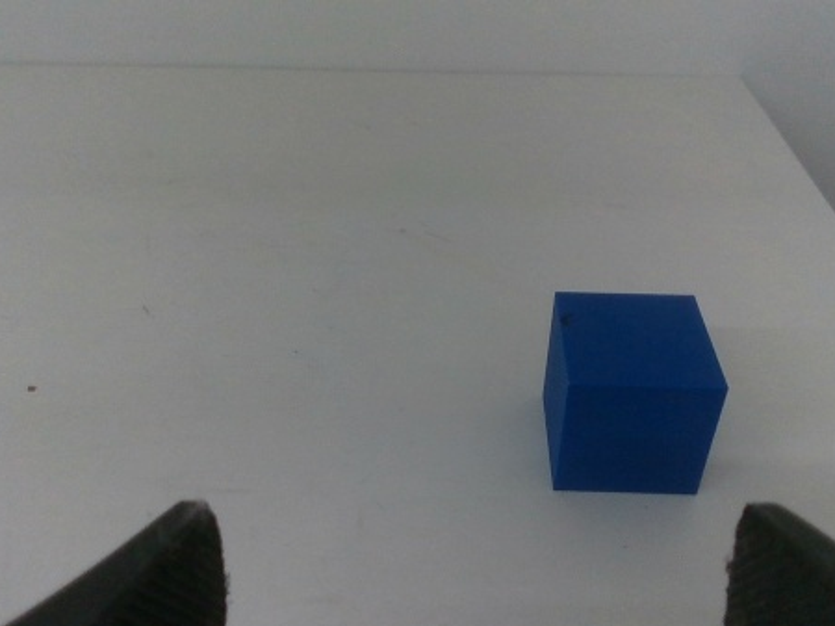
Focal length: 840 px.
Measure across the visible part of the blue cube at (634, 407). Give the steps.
Physical size ≈ 7.1 cm
Opposite edges: (632, 491), (637, 294)
Apparent size = √((637 - 632)² + (491 - 294)²) = 197 px
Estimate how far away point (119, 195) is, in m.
0.457
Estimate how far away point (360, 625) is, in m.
0.260
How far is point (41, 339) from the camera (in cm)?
36.2
